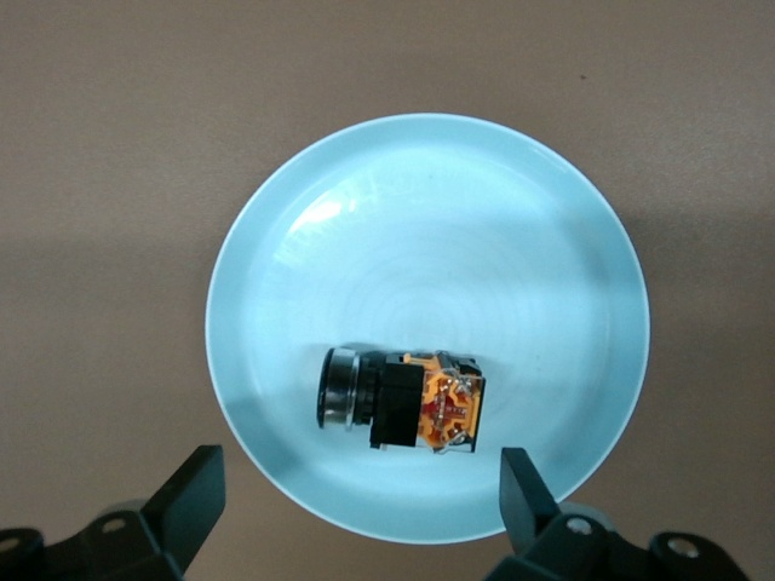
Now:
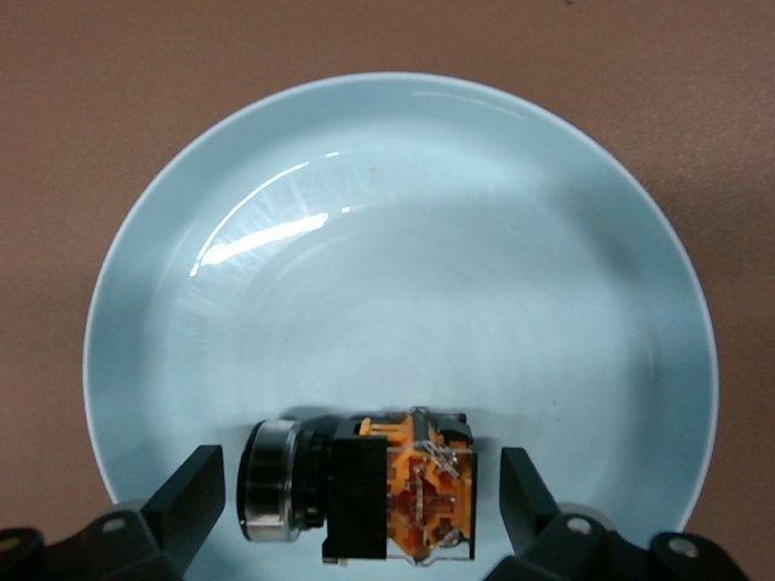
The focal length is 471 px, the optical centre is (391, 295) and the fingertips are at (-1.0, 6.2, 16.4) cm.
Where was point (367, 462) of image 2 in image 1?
[410, 380]
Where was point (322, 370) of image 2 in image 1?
[376, 317]
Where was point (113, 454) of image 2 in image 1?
[219, 359]
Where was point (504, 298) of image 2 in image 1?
[513, 282]
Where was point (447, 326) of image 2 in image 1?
[470, 295]
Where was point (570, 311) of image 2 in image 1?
[558, 298]
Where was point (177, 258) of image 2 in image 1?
[279, 225]
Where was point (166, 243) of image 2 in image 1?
[273, 215]
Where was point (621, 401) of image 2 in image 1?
[584, 363]
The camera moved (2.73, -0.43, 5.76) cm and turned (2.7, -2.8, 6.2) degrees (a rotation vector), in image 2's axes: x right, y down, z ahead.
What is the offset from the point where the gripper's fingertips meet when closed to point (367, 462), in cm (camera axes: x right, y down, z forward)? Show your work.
In image 1: (410, 380)
Lens distortion: small
With the camera's turn undone = (410, 380) rotated by (-2.7, 2.8, -6.2) degrees = (444, 400)
Disparity in x = 444 - 367 = 77 px
Pixels from centre = 444 - 391 = 53 px
Depth = (focal length * move right - pixels from centre * move ahead) / disparity = (471 * 2.73 - 53 * 5.76) / 77 = (1285.83 - 305.28) / 77 = 980.55 / 77 = 12.7 cm
Right of the camera = (x - centre x) * depth / focal length = (367 - 391) * 12.7 / 471 = -0.6 cm
Down from the camera = (y - centre y) * depth / focal length = (462 - 295) * 12.7 / 471 = 4.5 cm
Offset = (right, down, depth) - fingertips = (-0.6, 4.5, 12.7) - (-1.0, 6.2, 16.4) = (0.4, -1.7, -3.7) cm
Between the fingers? no
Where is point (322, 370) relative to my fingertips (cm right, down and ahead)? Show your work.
In image 1: (376, 317)
Lens distortion: small
With the camera's turn undone = (376, 317) rotated by (-2.7, 2.8, -6.2) degrees = (403, 340)
Disparity in x = 403 - 322 = 81 px
Pixels from centre = 403 - 391 = 12 px
Depth = (focal length * move right - pixels from centre * move ahead) / disparity = (471 * 2.73 - 12 * 5.76) / 81 = (1285.83 - 69.12) / 81 = 1216.71 / 81 = 15.0 cm
Right of the camera = (x - centre x) * depth / focal length = (322 - 391) * 15.0 / 471 = -2.2 cm
Down from the camera = (y - centre y) * depth / focal length = (370 - 295) * 15.0 / 471 = 2.4 cm
Offset = (right, down, depth) - fingertips = (-2.2, 2.4, 15.0) - (-1.0, 6.2, 16.4) = (-1.2, -3.8, -1.4) cm
Between the fingers? no
